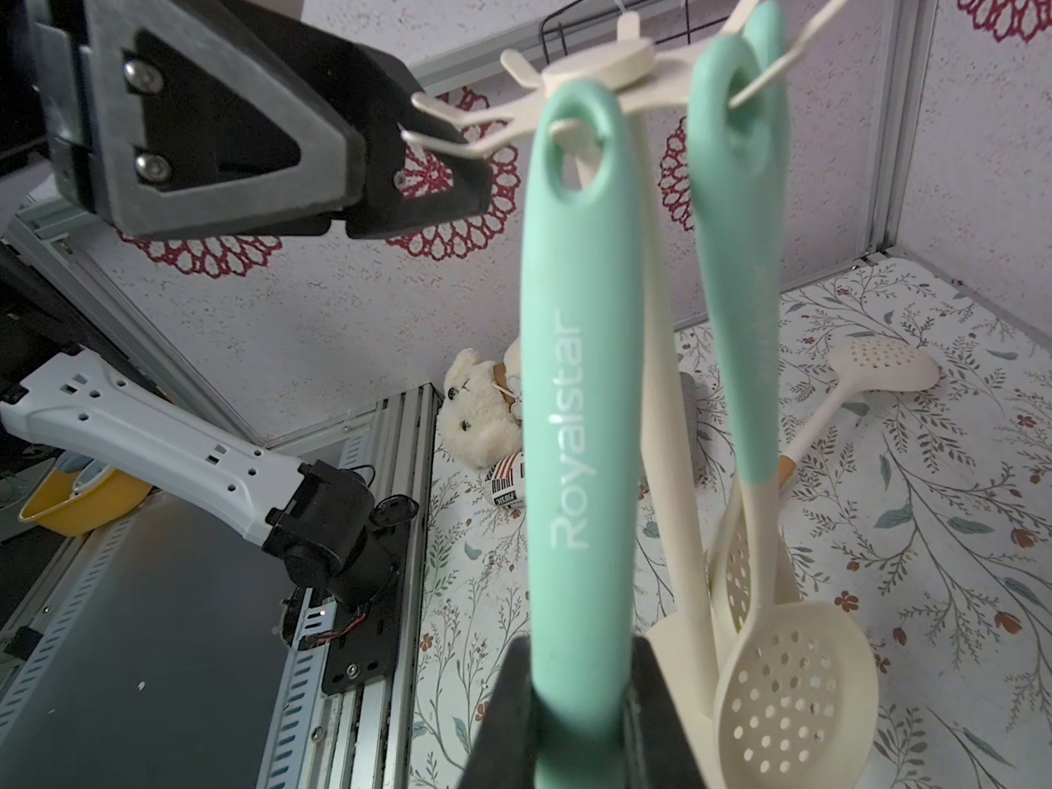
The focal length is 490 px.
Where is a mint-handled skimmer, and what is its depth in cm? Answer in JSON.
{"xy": [583, 226], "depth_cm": 5.9}
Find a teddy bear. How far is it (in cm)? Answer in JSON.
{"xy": [481, 410], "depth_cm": 57.2}
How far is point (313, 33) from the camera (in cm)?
15.3
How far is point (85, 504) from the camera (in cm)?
70.5
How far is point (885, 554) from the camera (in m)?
0.419
